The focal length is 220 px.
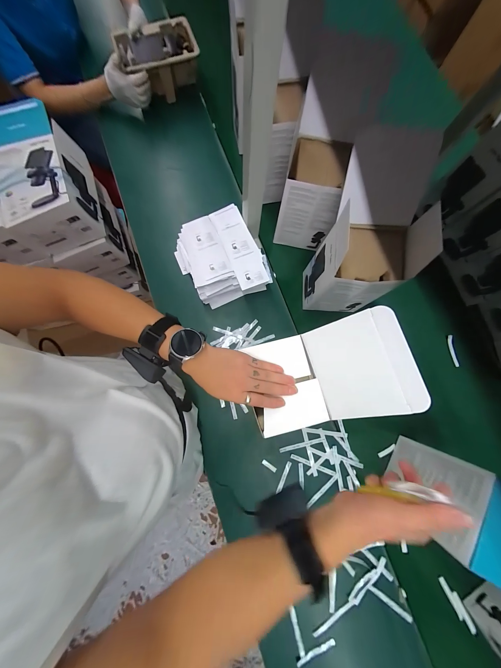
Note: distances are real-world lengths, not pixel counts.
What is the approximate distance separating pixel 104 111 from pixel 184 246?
1.880 feet

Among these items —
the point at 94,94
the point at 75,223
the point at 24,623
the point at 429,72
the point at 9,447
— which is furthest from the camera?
the point at 429,72

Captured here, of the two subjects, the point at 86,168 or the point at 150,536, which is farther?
the point at 150,536

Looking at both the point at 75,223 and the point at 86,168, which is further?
the point at 86,168

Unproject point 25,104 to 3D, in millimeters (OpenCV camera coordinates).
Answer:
(-573, -584, 570)

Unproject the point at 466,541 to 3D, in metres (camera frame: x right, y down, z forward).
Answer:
(0.344, 0.330, 0.356)

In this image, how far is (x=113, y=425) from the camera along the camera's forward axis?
0.940 ft

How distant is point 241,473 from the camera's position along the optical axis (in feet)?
1.778

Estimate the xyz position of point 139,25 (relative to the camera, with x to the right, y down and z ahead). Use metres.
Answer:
(-0.329, -0.917, 0.665)

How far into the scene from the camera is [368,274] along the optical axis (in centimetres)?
43.6

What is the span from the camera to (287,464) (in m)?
0.557

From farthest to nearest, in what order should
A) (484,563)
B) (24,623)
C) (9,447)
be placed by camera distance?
(484,563) > (9,447) > (24,623)

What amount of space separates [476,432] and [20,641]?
976mm

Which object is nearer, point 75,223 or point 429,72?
point 75,223

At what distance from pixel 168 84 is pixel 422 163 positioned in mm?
786

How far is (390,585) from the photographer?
51.6 centimetres

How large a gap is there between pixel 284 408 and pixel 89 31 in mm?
1547

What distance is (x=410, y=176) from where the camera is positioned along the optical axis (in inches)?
16.45

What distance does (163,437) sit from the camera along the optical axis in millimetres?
337

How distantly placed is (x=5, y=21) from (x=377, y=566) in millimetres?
1630

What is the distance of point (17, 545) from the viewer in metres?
0.162

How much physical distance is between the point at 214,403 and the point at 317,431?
275 millimetres

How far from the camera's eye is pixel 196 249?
1.914 ft
